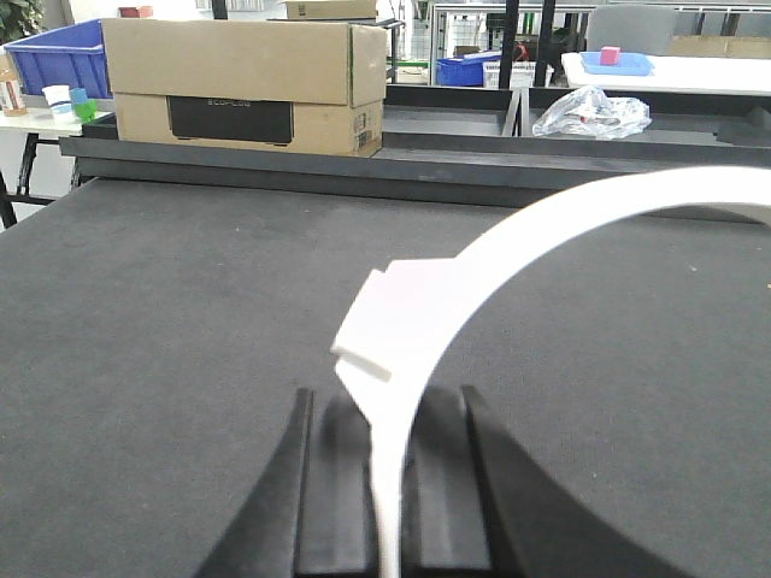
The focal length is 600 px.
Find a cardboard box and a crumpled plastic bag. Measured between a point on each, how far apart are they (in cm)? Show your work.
Cardboard box: at (246, 80), depth ~ 111.0 cm
Crumpled plastic bag: at (589, 112), depth ~ 161.2 cm
Difference in the image plane ~ 80.7 cm
Depth difference = 161.2 - 111.0 = 50.2 cm
Distance = sqrt(difference in the image plane**2 + depth difference**2) = sqrt(80.7**2 + 50.2**2) = 95.0 cm
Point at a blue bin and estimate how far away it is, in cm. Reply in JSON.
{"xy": [54, 54], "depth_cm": 187.3}
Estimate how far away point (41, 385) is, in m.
0.638
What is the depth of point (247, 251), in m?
0.943
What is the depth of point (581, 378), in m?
0.633
